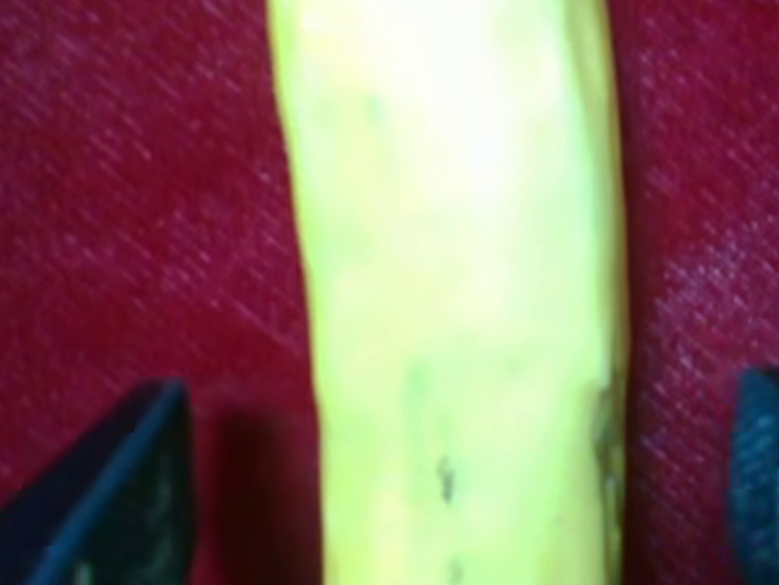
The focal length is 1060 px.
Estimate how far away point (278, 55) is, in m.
0.10
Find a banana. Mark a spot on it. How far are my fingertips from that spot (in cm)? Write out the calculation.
Where the fingertips would meet: pixel (456, 458), depth ≈ 12.0 cm
Banana: pixel (454, 197), depth ≈ 9.8 cm
Ahead = object depth - fingertip depth = 9.8 - 12.0 = -2.2 cm
Right of the fingertips ≈ -0.1 cm
Down from the fingertips ≈ -2.9 cm
Distance = √(ahead² + right² + down²) = √((-2.2)² + (-0.1)² + (-2.9)²) = 3.6 cm
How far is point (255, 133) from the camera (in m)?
0.13
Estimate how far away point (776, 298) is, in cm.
13.0
